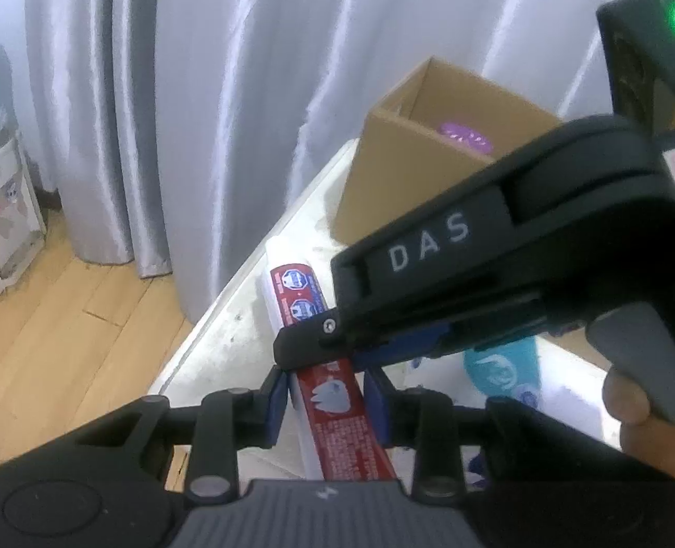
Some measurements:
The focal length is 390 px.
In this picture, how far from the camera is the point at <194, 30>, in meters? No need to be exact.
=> The point at <194, 30> has a depth from the camera of 0.44 m.
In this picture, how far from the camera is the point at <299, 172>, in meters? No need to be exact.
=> The point at <299, 172> has a depth from the camera of 0.73 m.
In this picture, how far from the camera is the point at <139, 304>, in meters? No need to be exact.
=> The point at <139, 304> has a depth from the camera of 0.87 m.
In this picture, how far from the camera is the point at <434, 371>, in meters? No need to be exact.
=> The point at <434, 371> has a depth from the camera of 0.25 m.
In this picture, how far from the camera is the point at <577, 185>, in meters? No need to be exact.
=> The point at <577, 185> has a depth from the camera of 0.05 m.
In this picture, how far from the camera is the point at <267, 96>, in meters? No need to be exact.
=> The point at <267, 96> has a depth from the camera of 0.58 m.
